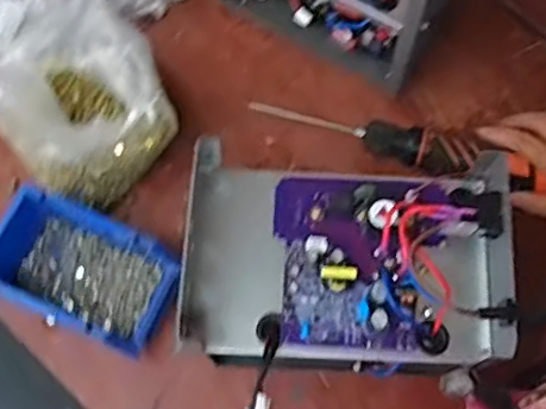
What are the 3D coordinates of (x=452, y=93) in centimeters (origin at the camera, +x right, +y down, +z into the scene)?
(19.0, -11.7, 71.4)

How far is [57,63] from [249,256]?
288 millimetres

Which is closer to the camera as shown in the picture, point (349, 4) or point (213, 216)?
point (213, 216)

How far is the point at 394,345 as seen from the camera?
0.50 meters

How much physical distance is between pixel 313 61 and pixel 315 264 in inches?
11.69

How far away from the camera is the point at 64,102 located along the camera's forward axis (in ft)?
2.17

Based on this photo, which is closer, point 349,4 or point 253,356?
point 253,356

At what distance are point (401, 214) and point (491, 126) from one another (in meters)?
0.22

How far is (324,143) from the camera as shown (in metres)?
0.70

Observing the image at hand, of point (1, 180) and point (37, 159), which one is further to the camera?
point (1, 180)

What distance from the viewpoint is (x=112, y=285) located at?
646mm

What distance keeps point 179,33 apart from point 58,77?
0.15m

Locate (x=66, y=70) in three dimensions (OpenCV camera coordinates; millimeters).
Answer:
(-201, -130, 665)

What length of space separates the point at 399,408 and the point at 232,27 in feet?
1.41

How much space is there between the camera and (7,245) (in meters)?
0.61

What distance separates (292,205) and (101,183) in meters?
0.21

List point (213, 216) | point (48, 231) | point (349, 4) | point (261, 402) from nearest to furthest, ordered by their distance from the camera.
point (261, 402) < point (213, 216) < point (349, 4) < point (48, 231)

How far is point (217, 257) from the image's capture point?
0.53 metres

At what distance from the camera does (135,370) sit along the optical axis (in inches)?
24.55

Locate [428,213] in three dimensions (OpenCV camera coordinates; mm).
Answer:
(114, 7, 497)

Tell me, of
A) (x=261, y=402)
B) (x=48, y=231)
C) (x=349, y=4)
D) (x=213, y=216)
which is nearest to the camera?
(x=261, y=402)

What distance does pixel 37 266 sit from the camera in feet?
2.16

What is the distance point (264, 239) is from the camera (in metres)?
0.54
